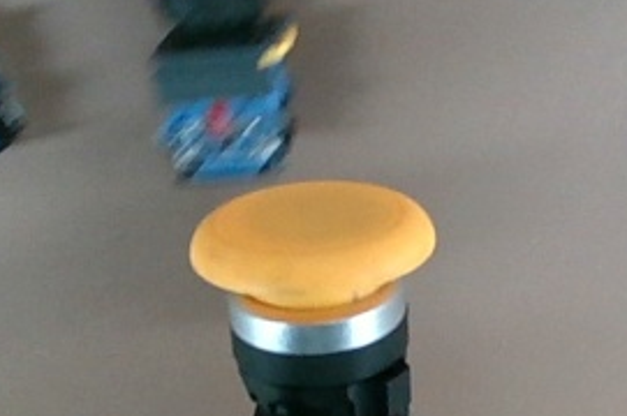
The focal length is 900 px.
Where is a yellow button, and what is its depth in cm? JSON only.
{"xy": [320, 243], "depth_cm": 14.2}
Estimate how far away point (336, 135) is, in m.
0.291
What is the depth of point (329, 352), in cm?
14.0
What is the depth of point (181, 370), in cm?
33.7
